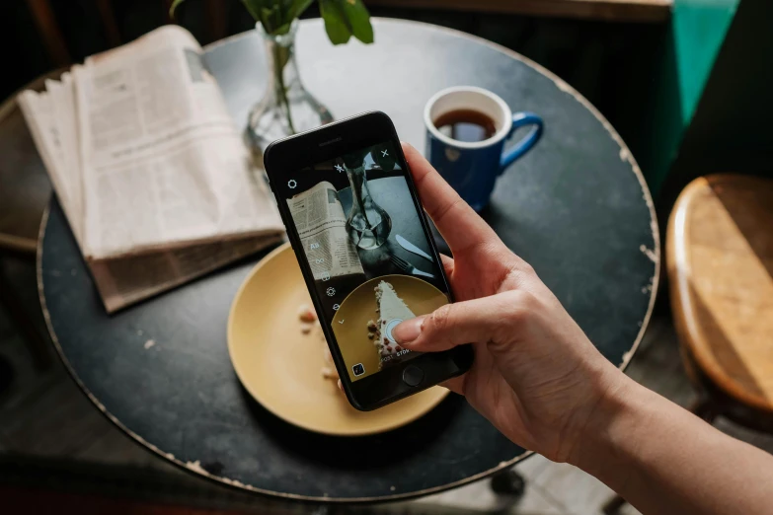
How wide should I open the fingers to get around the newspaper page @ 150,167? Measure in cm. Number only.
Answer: 23.9
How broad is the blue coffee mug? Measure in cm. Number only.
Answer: 9.7
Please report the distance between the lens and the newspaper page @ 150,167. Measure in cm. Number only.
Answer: 91.5
